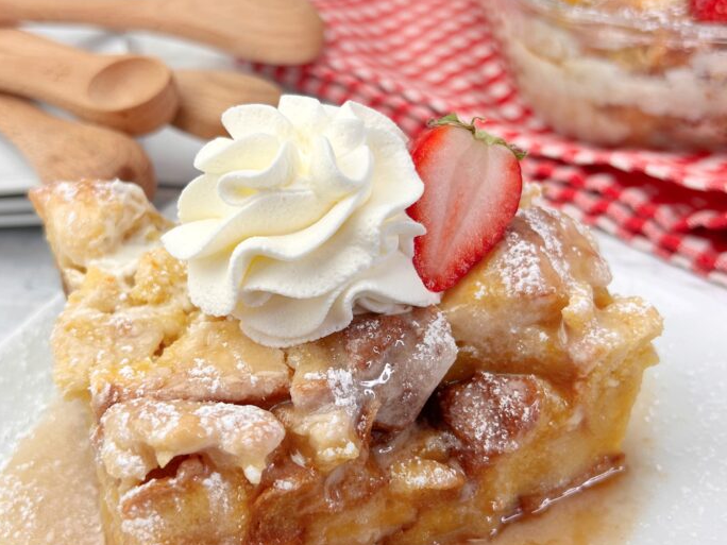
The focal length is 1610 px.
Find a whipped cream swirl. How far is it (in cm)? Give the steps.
Location: (301, 220)
Edge pixels: (189, 287), (409, 156)
Size in pixels = sqrt((409 - 189)**2 + (287 - 156)**2) = 256 px
Real size ~ 5.6 cm
Depth = focal length * real size / size in pixels = 1610 * 5.6 / 256 = 35.2 cm
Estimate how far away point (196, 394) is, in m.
0.337
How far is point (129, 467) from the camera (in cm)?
32.7
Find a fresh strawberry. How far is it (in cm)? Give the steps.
Location: (462, 197)
Edge pixels: (443, 290), (473, 120)
Size in pixels = sqrt((473 - 443)**2 + (290 - 120)**2) = 173 px
Real size ~ 3.9 cm
Depth = focal length * real size / size in pixels = 1610 * 3.9 / 173 = 36.3 cm
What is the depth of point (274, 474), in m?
0.335
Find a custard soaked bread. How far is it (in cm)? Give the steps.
Location: (328, 412)
Edge pixels: (94, 433), (638, 381)
Size in pixels = sqrt((638 - 94)**2 + (433 - 381)**2) = 546 px
Real size ~ 11.9 cm
Depth = focal length * real size / size in pixels = 1610 * 11.9 / 546 = 35.1 cm
